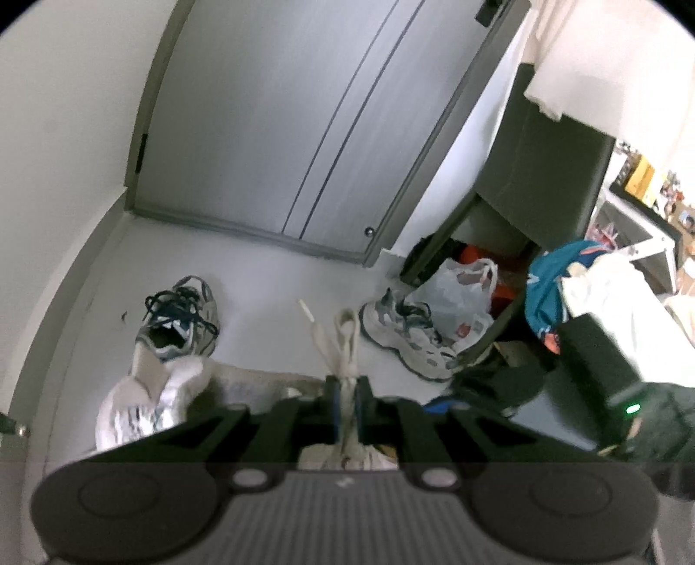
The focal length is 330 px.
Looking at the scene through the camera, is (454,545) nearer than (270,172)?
Yes

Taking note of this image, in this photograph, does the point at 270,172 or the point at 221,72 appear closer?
the point at 221,72

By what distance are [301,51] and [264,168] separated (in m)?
0.334

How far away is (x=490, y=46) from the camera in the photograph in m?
0.625

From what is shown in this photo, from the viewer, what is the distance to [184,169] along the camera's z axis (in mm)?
730

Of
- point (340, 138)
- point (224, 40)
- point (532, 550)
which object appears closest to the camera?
point (532, 550)

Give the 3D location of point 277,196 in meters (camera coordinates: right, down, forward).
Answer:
(-0.184, -0.307, 0.859)

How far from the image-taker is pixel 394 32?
23.87 inches

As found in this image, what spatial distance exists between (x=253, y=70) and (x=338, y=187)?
41.3 centimetres

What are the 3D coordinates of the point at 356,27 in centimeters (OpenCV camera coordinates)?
(3.3, -69.7, 58.7)

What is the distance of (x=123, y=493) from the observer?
0.045 meters

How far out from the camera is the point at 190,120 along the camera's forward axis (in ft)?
2.131

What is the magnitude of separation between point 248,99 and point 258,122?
70 millimetres

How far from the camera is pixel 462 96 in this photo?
28.93 inches

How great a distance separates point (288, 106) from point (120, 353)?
0.680 m

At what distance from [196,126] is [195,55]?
0.193 metres

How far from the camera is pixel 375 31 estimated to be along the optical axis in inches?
23.62

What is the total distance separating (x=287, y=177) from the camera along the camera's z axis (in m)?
0.830

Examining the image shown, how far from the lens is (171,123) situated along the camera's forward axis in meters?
0.637

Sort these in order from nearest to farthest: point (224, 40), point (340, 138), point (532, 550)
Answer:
point (532, 550), point (224, 40), point (340, 138)

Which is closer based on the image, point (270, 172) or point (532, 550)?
point (532, 550)

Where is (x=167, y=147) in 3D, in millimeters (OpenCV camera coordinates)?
(-457, -410, 676)

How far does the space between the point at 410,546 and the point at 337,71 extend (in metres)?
0.886
